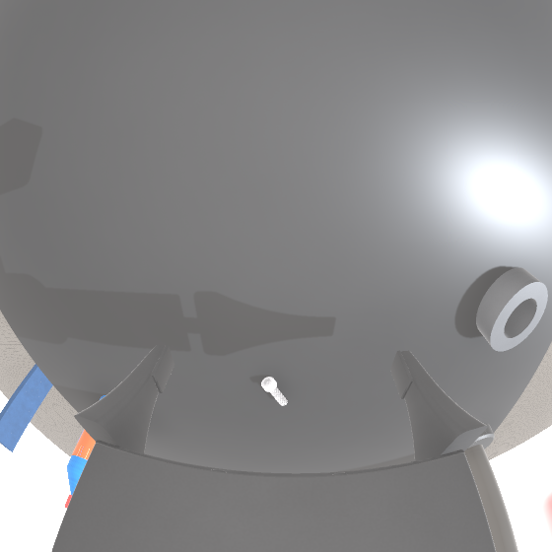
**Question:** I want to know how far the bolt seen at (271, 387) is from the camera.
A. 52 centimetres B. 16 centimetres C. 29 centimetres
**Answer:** B

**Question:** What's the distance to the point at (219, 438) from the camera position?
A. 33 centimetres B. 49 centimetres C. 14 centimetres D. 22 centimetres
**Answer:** D

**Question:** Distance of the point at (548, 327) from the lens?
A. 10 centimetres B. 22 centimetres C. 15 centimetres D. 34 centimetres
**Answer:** C

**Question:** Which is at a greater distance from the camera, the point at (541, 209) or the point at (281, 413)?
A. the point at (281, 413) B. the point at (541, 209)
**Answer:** A

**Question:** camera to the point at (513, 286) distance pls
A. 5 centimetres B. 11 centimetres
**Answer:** B

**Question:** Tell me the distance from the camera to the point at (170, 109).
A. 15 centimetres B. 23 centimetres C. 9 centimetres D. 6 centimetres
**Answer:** C

